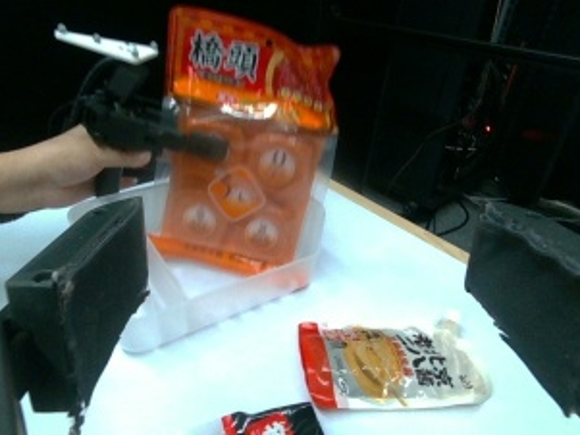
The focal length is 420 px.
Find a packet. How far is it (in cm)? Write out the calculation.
Position in the image: (378, 368)
Edge pixels: (303, 366), (477, 364)
Apparent span = √((477 − 303)² + (366 − 364)²) = 174 px
Physical span ≈ 15.6 cm
Depth = focal length × physical span ÷ apparent span = 420 × 15.6 ÷ 174 = 37.7 cm
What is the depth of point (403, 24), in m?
1.516
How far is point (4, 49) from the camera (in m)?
1.018
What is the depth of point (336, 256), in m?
0.518
